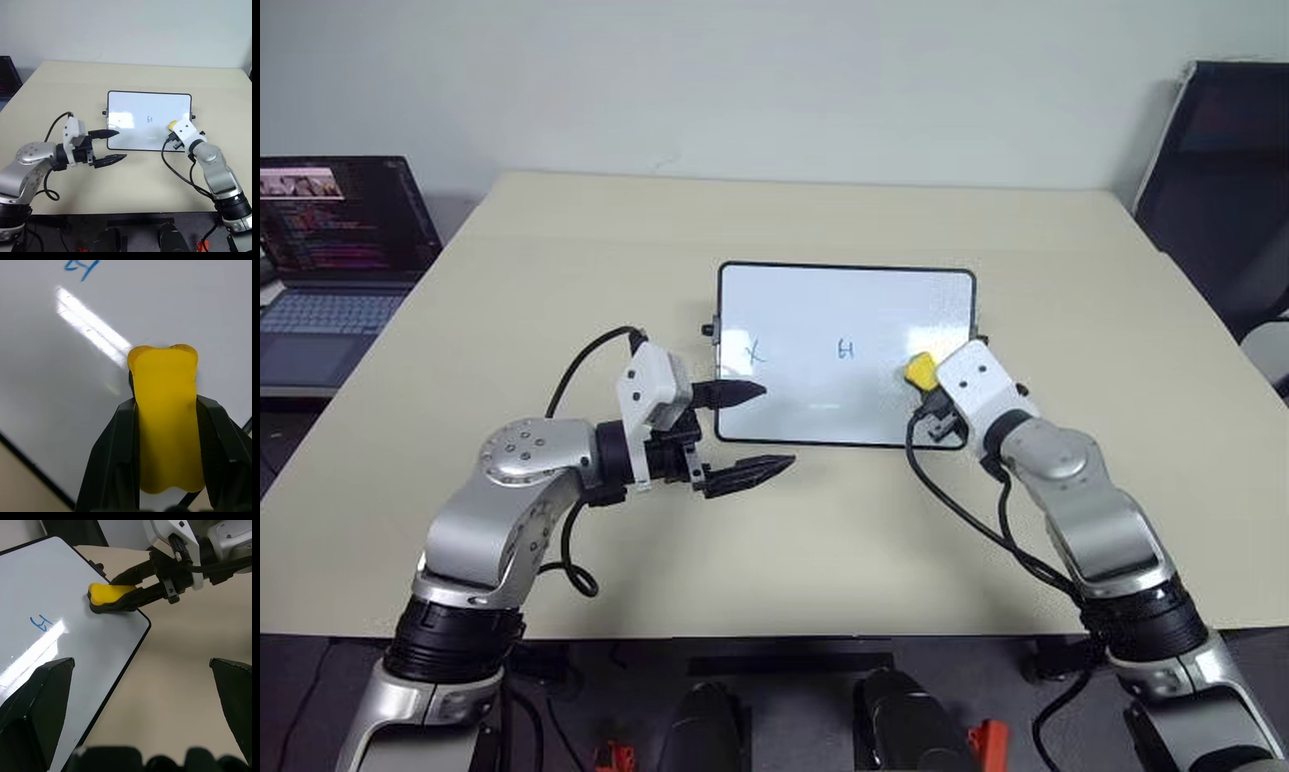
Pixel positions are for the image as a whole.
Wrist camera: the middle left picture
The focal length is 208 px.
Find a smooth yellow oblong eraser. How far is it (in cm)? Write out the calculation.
Pixel: (164, 418)
Edge pixels: (162, 348), (169, 487)
Size in pixels = sqrt((169 - 162)^2 + (487 - 348)^2) = 139 px
Real size: about 6.2 cm
Distance from the camera = focal length * real size / size in pixels = 208 * 6.2 / 139 = 9.3 cm
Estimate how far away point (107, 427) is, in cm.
7.6
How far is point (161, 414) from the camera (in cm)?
9.1
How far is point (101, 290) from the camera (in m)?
0.132
